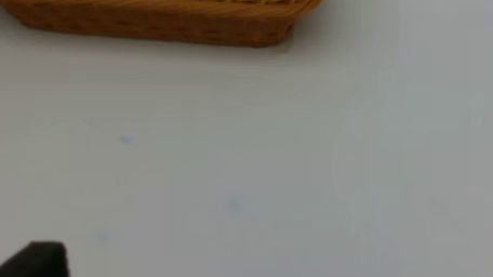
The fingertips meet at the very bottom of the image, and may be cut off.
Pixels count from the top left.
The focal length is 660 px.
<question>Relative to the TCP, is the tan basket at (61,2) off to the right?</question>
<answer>No</answer>
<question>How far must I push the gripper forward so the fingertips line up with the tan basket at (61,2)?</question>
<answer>It's 39.7cm.</answer>
